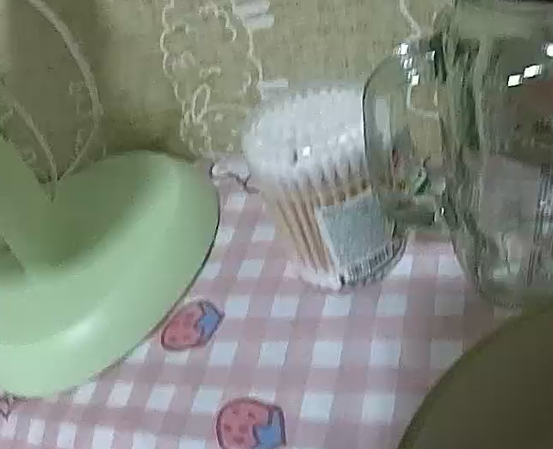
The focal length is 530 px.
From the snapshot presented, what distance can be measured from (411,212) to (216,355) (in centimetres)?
10.2

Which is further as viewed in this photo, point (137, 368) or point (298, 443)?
point (137, 368)

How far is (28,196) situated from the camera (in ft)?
0.870

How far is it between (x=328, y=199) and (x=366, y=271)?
43 millimetres

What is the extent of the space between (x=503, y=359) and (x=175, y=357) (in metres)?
0.160

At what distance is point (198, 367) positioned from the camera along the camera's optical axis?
22.4 cm

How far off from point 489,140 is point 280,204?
85 mm

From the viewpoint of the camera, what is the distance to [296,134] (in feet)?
0.642

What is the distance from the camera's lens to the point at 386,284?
223 mm

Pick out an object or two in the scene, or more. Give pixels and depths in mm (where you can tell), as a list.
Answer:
- green desk fan (9, 151): 249 mm
- glass jar (552, 125)

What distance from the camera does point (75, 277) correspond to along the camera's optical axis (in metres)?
0.268

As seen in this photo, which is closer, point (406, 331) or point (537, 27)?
point (537, 27)

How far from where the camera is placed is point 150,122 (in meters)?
0.345

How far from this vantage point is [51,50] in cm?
32.5

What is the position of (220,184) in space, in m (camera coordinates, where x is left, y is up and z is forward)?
(0.034, 0.024, 0.317)

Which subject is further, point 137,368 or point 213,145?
point 213,145

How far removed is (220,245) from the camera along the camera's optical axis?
0.910 ft

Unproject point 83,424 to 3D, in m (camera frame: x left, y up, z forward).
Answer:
(0.095, -0.084, 0.223)
